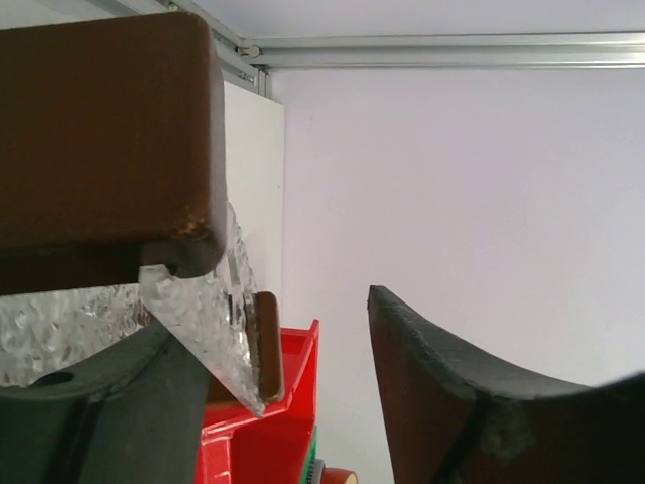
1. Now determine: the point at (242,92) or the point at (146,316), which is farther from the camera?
point at (242,92)
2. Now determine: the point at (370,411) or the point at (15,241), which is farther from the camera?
point at (370,411)
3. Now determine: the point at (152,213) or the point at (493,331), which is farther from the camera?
point at (493,331)
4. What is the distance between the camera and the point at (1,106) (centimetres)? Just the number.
7.9
